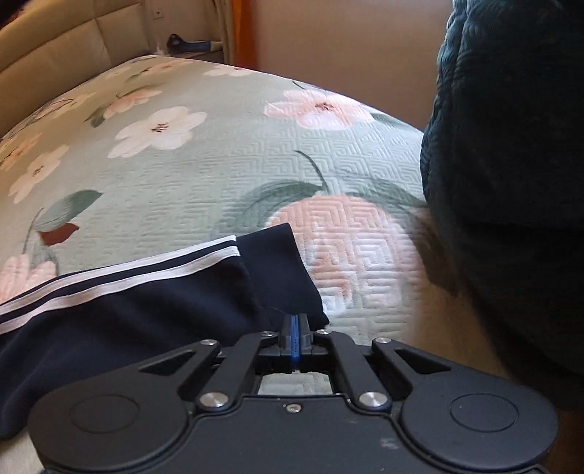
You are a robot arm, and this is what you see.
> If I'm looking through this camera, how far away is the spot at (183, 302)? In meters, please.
Somewhere near 0.202 m.
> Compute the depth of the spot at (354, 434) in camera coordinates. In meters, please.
It's about 0.046 m away.
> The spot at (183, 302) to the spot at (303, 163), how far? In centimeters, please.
I'd say 23.2 cm.
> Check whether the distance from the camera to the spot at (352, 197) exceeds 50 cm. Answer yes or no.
No
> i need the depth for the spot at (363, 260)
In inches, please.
10.0 in from the camera.
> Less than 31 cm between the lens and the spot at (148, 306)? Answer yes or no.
Yes
